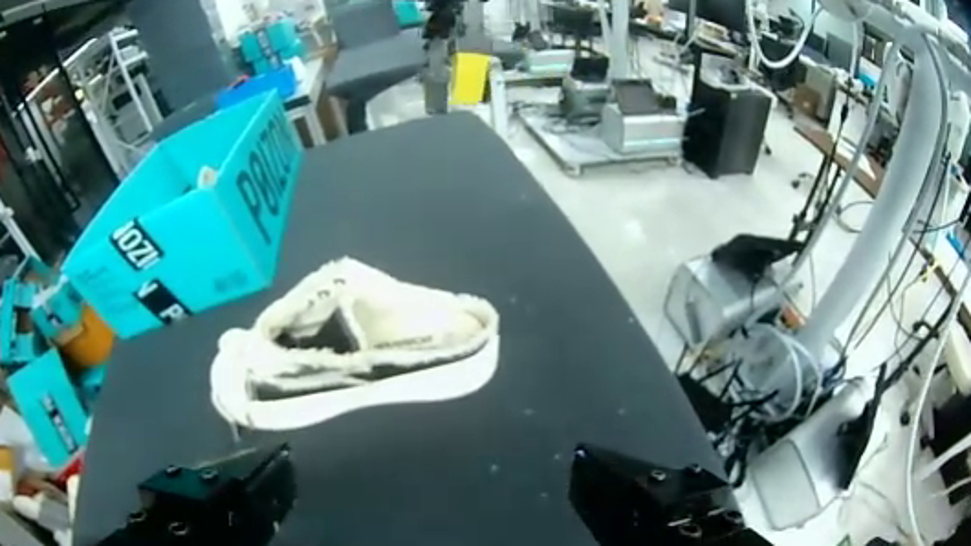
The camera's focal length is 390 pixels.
Question: width check, the shoe located at (356, 338) vs 8 centimeters: is it wider
Answer yes or no.
Answer: yes

Question: need distance the teal shoebox located at (185, 240) to the shoe located at (356, 338)
Answer: about 26 centimeters

Question: What's the camera's distance to the teal shoebox located at (185, 240)?
Answer: about 37 centimeters

Question: From this vantage point, how far off is the shoe located at (356, 338)?
Answer: about 29 centimeters

